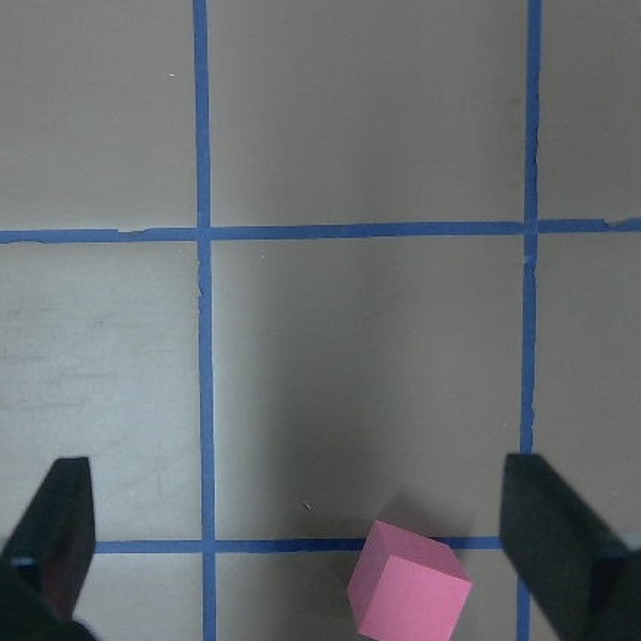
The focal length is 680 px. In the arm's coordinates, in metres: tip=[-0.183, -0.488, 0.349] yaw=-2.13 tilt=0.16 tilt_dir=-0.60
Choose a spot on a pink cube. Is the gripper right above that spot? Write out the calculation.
Pink cube: pixel (408, 587)
Going straight down, the gripper lands at: (271, 334)
Gap right in the image: about 0.089 m
Gap up in the image: about -0.167 m
Image right, in the arm's axes = (cos(yaw), sin(yaw)) = (cos(-2.13), sin(-2.13)) = (-0.531, -0.848)
Image up, in the arm's axes = (-sin(yaw), cos(yaw)) = (0.848, -0.531)
Move = gap right * image right + gap up * image up = 0.089 * (-0.531, -0.848) + (-0.167) * (0.848, -0.531) = (-0.189, 0.013) m
New position = tip + move = (-0.183, -0.488) + (-0.189, 0.013) = (-0.372, -0.475) m
Length of the move = sqrt((-0.189)^2 + 0.013^2) = 0.189 m
Lined up (within 0.02 m)? 0.189 >= 0.02, so no
